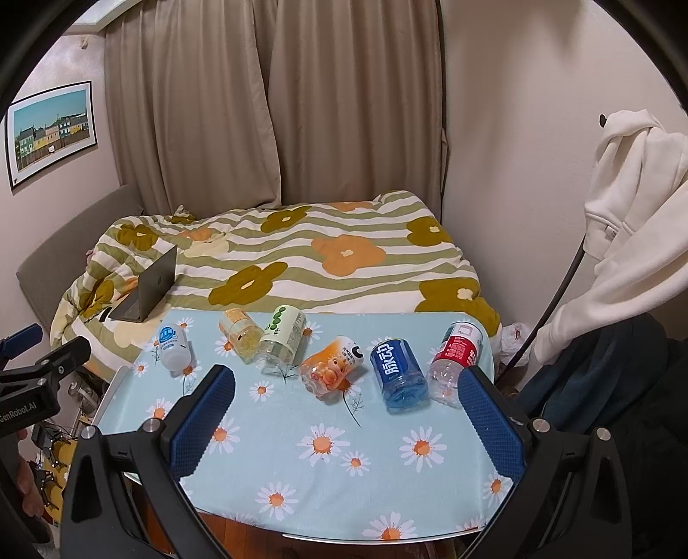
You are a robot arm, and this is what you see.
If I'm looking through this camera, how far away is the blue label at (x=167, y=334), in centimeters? Approx. 40.4 centimeters
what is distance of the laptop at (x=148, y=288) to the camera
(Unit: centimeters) Approx. 78.8 centimeters
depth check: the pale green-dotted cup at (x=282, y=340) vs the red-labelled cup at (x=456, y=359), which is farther The pale green-dotted cup
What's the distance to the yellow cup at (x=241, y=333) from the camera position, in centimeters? Approx. 41.1 centimeters
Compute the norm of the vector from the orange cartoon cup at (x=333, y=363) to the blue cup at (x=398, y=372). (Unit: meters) Approx. 0.091 meters
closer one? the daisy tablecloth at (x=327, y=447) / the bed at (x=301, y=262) The daisy tablecloth
